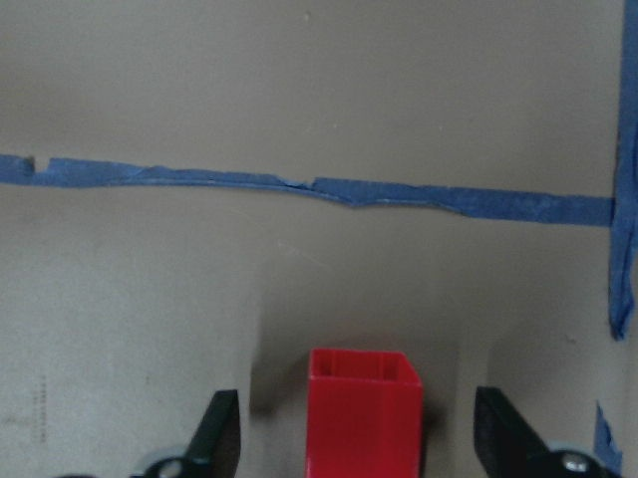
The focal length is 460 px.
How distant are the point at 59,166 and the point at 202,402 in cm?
9.4

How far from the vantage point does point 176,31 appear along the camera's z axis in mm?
157

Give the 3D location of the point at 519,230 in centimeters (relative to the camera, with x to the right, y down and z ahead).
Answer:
(6.7, -0.3, 15.7)

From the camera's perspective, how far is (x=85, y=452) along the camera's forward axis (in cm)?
15.9

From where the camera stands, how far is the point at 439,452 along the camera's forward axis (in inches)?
6.22

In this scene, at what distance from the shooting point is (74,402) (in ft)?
0.520

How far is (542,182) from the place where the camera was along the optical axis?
157 millimetres

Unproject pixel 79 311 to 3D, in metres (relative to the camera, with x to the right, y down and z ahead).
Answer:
(-0.083, 0.025, 0.158)

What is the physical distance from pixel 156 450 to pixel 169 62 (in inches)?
5.22

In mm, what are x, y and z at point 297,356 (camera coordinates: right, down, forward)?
(-8, 40, 158)

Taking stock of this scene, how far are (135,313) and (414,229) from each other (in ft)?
0.326

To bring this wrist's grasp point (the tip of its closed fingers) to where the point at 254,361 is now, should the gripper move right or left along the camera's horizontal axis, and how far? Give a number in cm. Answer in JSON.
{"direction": "left", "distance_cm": 3.4}

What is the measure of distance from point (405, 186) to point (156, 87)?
0.299 feet

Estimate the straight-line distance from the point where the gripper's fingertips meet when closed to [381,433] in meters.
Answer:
0.035

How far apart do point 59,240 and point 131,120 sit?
0.048 meters

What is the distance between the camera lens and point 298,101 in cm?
15.7

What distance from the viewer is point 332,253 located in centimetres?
15.8

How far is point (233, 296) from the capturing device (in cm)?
15.8

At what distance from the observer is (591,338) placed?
15.8 cm

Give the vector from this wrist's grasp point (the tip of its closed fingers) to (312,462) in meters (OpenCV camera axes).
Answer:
(-0.014, 0.003, -0.034)

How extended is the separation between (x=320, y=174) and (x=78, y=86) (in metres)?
0.088
